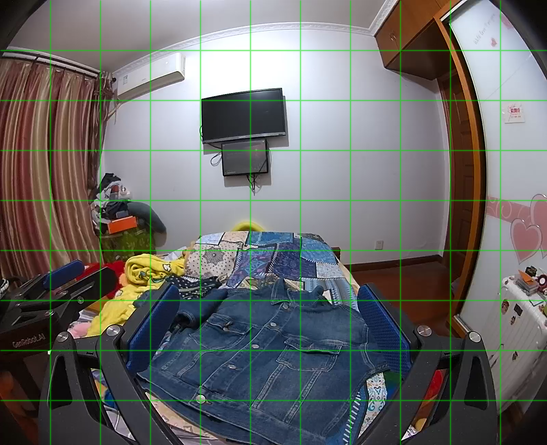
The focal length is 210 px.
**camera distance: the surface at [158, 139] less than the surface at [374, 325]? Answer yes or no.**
no

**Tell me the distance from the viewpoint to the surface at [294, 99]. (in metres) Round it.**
Around 1.6 meters.

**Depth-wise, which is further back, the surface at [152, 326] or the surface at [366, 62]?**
The surface at [366, 62] sits farther back.

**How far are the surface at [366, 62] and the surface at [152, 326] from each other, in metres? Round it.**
Estimated: 2.4 meters.

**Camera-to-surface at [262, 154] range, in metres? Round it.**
The camera is 1.7 meters from the surface at [262, 154].

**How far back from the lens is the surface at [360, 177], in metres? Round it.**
The depth is 1.7 meters.

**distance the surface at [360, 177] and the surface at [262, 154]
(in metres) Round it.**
~0.9 meters

